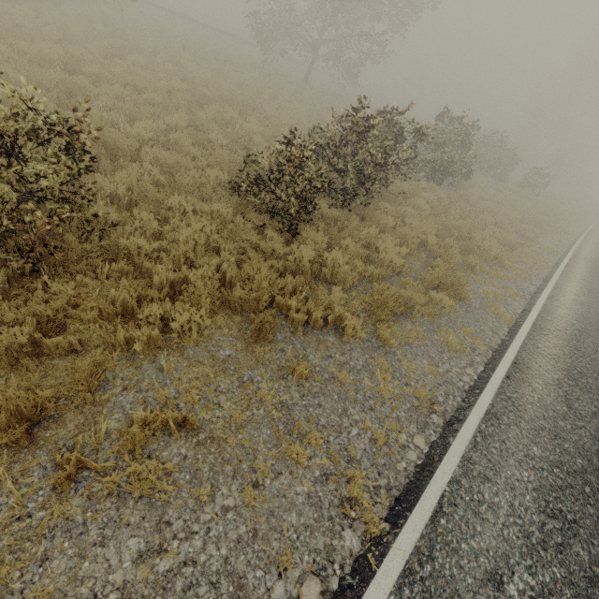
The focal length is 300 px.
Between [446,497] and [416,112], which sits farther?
[416,112]

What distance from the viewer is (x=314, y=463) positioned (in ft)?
11.8

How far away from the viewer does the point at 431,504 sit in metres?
3.57

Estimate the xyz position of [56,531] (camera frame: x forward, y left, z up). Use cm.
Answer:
(248, 201, -192)

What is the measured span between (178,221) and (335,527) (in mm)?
5582

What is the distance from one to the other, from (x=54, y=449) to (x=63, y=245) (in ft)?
9.48

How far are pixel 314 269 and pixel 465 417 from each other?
3833 mm

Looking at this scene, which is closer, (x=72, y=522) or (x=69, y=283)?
(x=72, y=522)

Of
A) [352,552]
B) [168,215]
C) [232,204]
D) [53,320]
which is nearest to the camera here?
[352,552]

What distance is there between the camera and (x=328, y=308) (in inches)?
214

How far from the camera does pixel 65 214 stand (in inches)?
158

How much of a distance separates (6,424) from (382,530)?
388cm

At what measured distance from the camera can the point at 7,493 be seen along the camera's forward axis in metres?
2.54

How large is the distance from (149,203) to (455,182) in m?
20.5

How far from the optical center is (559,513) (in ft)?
13.1

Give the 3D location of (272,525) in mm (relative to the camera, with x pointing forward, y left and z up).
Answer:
(3021, 269, -2280)

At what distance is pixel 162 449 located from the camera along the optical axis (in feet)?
10.4

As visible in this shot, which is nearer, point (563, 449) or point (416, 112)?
point (563, 449)

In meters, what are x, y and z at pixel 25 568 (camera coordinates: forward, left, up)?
(2.29, 2.09, -2.06)

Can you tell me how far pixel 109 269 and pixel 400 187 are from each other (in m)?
12.2

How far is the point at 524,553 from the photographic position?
11.4ft

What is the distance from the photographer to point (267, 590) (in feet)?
8.74

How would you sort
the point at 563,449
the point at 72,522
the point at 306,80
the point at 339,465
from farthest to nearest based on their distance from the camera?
the point at 306,80 > the point at 563,449 > the point at 339,465 > the point at 72,522
